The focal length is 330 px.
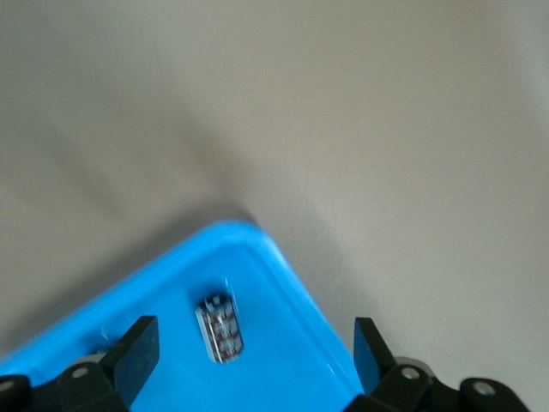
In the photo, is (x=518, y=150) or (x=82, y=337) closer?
(x=82, y=337)

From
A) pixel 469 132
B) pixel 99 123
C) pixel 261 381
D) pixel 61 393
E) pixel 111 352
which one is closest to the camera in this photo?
pixel 61 393

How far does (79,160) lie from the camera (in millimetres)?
232

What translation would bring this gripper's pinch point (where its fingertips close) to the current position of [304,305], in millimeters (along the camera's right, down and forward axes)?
(32, 12, 93)

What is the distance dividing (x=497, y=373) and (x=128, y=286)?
1.233ft

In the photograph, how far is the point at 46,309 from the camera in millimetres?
255

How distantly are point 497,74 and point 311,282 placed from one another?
0.750 feet

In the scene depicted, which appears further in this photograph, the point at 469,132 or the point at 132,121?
the point at 469,132

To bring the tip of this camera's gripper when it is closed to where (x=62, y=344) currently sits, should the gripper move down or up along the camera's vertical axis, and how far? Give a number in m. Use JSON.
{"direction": "down", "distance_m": 0.030}

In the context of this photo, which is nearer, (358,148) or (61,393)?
(61,393)

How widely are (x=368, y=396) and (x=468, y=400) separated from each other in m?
0.03

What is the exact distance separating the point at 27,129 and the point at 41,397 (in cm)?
19.2

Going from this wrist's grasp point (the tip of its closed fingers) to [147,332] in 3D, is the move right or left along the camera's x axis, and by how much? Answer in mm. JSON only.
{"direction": "left", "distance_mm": 44}

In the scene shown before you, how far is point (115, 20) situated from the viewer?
215 millimetres

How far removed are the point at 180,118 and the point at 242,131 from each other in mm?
45

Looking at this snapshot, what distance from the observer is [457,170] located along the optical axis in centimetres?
28.2

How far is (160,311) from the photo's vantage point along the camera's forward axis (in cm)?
26.5

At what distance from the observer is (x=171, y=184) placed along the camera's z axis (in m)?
0.25

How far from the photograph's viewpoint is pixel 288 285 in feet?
0.83

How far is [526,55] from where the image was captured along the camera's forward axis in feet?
0.87

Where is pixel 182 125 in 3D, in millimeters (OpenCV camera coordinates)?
(-68, -60, 237)

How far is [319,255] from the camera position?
28.1 cm

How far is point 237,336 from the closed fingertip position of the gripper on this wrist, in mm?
103

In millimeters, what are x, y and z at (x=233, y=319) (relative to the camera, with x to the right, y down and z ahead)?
(-34, 85, 256)

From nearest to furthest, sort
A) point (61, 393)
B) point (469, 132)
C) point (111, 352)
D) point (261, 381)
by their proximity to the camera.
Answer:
point (61, 393) < point (111, 352) < point (469, 132) < point (261, 381)

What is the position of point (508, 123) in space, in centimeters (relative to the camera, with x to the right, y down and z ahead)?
(19.5, -7.3, 27.9)

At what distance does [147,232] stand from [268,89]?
14.0 centimetres
